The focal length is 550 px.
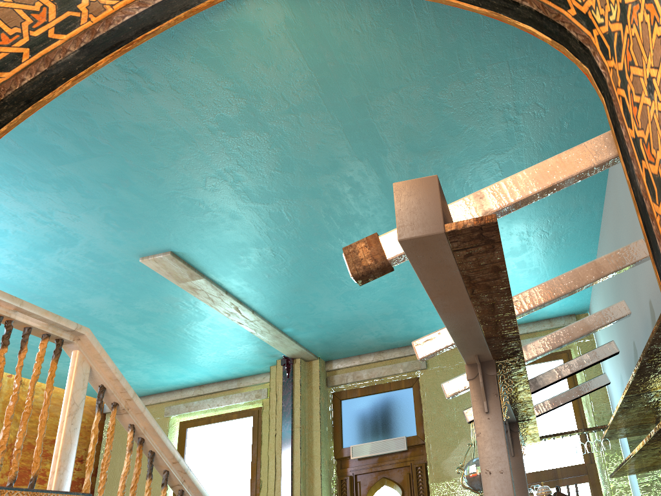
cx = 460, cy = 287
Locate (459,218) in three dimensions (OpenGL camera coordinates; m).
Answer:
(-0.02, 0.31, -2.44)

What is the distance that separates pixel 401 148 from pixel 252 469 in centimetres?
662

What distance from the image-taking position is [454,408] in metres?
8.73

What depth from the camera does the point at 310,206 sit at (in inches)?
208

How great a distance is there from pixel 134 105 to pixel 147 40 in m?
0.91

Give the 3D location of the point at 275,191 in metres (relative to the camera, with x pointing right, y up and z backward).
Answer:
(-1.72, 0.87, -5.00)

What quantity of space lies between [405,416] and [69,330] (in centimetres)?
575

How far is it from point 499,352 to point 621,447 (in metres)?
5.48

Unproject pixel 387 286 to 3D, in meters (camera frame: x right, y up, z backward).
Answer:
(-0.97, 0.01, -7.08)

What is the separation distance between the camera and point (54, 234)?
5.12 meters

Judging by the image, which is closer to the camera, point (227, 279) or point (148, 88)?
point (148, 88)

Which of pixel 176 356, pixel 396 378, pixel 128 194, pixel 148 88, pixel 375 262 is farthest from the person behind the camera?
pixel 396 378

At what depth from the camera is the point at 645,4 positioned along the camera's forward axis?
1.64 m

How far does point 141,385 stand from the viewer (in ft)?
30.0

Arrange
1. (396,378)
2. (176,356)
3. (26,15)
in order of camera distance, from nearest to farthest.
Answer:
(26,15) → (176,356) → (396,378)

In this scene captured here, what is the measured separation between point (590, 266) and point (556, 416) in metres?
5.36

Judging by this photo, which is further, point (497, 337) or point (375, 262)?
point (497, 337)

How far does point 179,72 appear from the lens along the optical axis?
371cm

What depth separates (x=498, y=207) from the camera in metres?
2.43

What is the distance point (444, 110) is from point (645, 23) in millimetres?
2859

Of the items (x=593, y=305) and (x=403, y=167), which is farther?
(x=593, y=305)

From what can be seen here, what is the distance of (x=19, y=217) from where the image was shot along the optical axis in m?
4.83

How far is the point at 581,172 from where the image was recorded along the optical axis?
96.3 inches
